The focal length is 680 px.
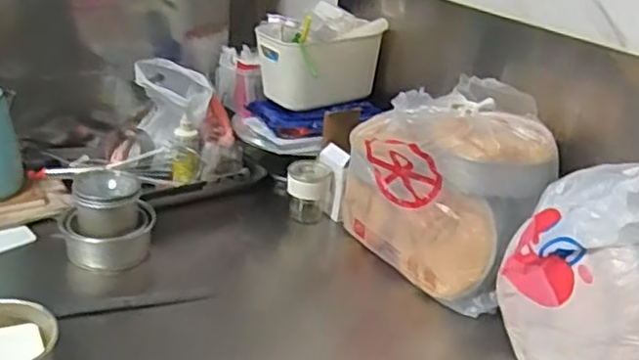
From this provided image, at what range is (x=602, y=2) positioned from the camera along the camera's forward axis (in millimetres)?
1060

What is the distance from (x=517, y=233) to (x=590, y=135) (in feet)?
0.82

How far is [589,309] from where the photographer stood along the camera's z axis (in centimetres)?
91.0

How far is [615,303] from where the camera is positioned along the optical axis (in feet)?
2.90

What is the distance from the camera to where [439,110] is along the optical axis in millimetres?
1138

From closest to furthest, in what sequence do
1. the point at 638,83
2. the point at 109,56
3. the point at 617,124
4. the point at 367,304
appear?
the point at 638,83, the point at 617,124, the point at 367,304, the point at 109,56

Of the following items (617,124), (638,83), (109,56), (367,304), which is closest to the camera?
(638,83)

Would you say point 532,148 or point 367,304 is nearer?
point 532,148

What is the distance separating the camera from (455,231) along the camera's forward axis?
44.24 inches

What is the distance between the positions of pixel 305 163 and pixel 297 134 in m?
0.08

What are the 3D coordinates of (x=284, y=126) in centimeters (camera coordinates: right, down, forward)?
(-7.3, -11.2, 143.0)

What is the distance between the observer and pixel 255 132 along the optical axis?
1.44 m

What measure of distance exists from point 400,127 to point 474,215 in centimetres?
19.3

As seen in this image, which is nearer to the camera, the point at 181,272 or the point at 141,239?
the point at 141,239

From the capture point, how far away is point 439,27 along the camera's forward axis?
1500mm

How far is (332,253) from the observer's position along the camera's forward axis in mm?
1427

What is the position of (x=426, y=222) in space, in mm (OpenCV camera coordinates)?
(182, 72, 1158)

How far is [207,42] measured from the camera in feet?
5.35

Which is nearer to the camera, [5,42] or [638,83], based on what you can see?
[638,83]

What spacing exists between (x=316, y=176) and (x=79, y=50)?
29.14 inches

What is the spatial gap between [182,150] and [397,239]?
48.2cm

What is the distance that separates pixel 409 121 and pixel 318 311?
0.50 m

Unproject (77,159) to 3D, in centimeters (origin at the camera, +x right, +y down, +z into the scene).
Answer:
(-50.0, -4.1, 140.7)
